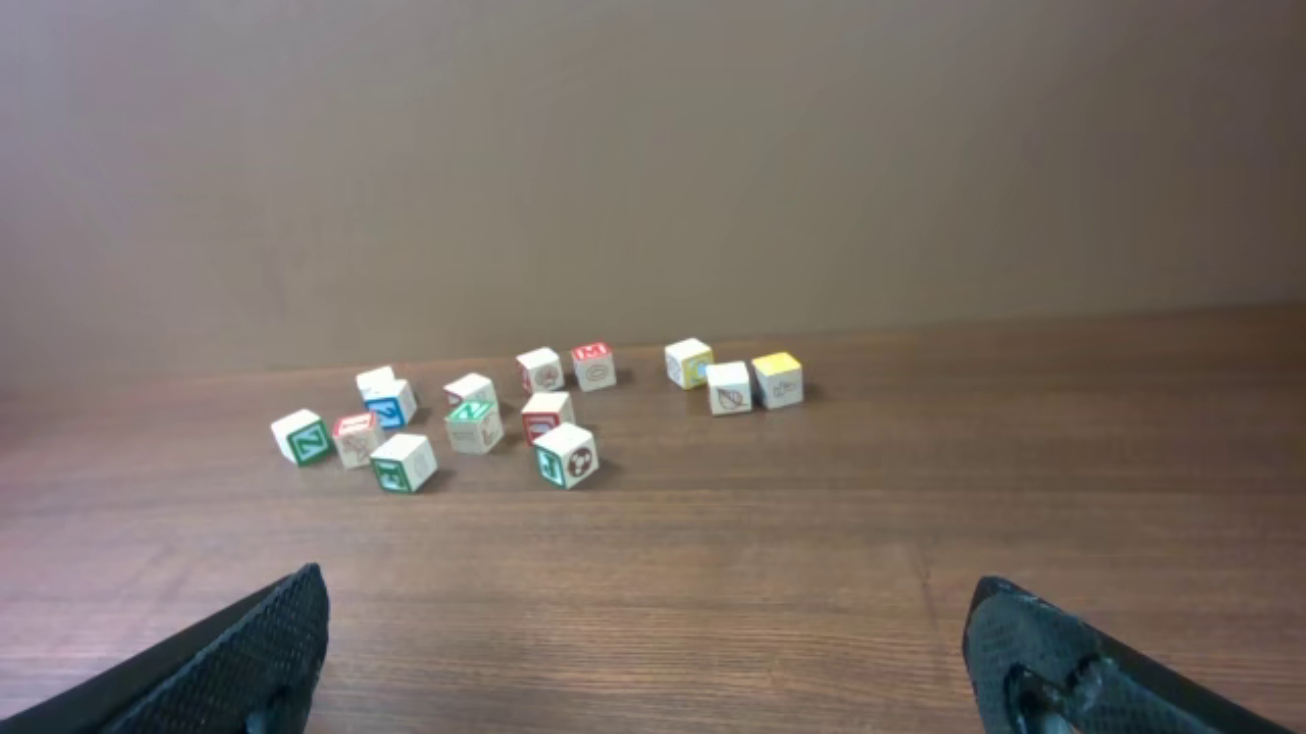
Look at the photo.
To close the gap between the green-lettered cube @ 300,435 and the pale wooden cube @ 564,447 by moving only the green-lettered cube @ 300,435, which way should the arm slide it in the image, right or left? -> right
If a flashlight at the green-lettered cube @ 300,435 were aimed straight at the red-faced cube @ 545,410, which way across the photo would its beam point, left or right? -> right
